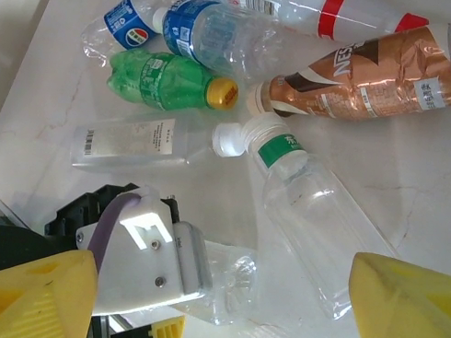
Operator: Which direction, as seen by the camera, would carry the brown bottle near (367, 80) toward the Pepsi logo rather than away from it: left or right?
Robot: left
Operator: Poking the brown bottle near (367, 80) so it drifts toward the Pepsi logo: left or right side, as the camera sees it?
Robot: right
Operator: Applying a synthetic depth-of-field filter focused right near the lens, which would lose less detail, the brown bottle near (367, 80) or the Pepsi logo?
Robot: the brown bottle
